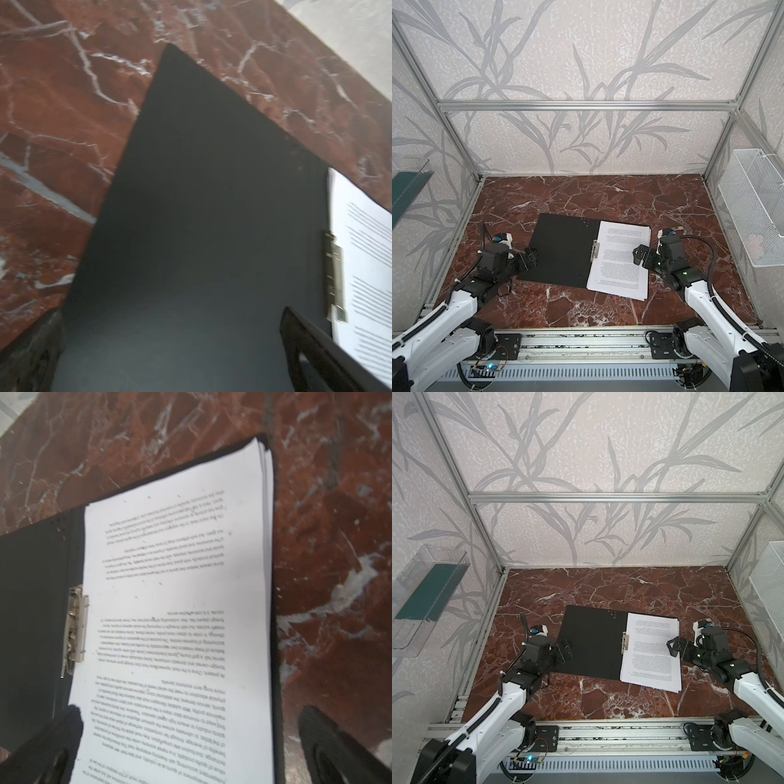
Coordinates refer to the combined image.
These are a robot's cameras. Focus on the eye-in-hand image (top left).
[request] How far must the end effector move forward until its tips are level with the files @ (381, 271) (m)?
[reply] 0.170 metres
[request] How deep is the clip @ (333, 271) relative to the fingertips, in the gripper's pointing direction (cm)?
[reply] 12.9 centimetres
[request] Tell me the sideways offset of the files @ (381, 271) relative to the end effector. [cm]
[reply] Right: 30.4 centimetres
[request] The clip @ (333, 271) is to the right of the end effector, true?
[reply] Yes
